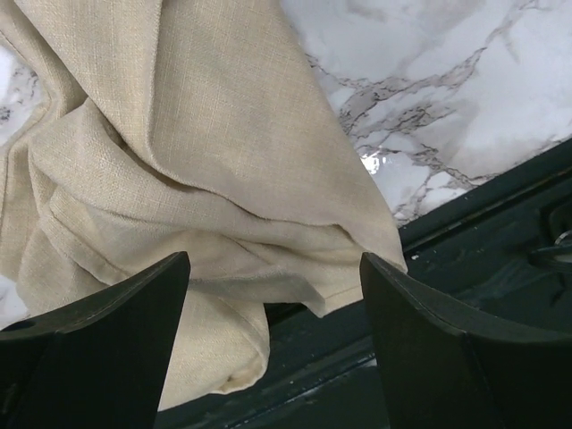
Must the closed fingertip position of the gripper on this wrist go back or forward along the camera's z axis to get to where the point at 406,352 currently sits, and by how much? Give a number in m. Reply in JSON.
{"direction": "back", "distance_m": 0.054}

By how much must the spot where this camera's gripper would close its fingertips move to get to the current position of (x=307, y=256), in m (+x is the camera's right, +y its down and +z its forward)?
(0.018, 0.004, 0.064)

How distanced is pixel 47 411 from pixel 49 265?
14.2cm

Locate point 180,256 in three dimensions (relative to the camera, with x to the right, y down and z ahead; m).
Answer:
(-0.044, 0.015, 0.141)

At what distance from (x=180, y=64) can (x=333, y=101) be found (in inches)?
3.59

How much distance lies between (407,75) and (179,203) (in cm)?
15.8

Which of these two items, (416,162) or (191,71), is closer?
(191,71)

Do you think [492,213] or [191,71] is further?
[492,213]

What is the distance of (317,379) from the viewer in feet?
0.84

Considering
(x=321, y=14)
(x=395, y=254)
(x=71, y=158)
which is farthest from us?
(x=395, y=254)

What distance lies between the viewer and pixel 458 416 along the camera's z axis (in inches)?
2.71

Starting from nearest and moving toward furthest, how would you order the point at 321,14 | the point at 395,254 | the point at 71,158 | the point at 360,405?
the point at 71,158 → the point at 321,14 → the point at 395,254 → the point at 360,405

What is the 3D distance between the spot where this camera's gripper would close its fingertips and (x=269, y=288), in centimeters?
5.8

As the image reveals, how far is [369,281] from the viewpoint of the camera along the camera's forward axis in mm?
136

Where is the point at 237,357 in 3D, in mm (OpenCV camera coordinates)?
(-31, 85, 213)

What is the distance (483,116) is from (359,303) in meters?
0.15

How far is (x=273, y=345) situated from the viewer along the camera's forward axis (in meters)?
0.25

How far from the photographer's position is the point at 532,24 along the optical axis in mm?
219

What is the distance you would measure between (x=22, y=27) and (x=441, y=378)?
9.00 inches

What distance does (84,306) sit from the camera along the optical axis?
0.09 m

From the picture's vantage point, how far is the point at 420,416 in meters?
0.09

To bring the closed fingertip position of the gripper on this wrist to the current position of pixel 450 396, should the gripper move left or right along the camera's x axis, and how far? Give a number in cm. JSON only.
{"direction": "right", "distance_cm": 3.9}

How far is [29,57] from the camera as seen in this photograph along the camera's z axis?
17.4 centimetres

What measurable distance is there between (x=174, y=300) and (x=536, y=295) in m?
0.27

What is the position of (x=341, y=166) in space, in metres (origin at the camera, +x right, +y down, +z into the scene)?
(0.033, -0.032, 0.218)

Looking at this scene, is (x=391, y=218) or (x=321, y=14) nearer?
(x=321, y=14)

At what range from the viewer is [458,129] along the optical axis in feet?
0.75
